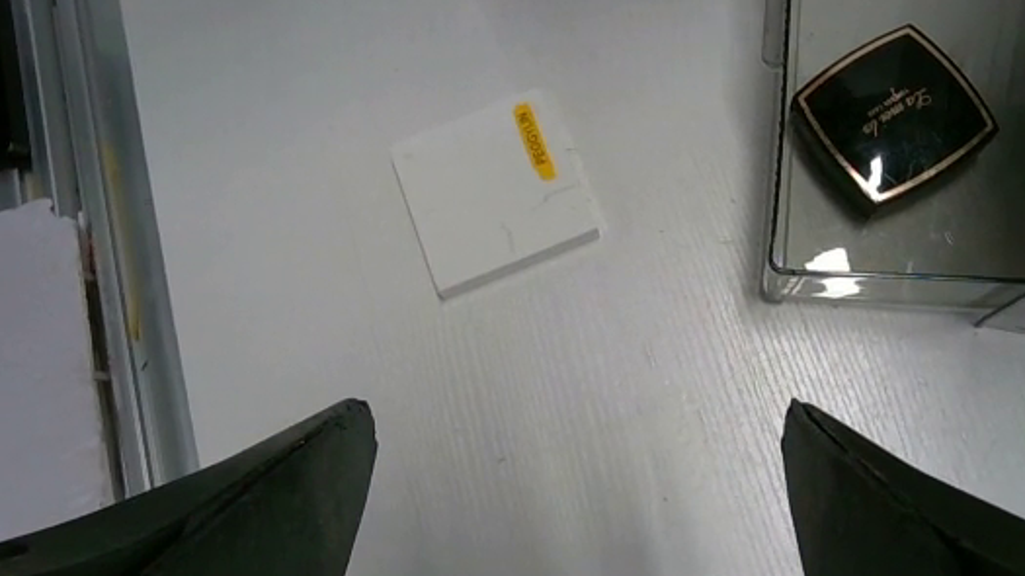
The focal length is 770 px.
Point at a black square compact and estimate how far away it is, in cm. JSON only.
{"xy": [893, 114], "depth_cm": 31.9}
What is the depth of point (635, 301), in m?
0.339
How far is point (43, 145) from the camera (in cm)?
38.5
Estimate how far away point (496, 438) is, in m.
0.332
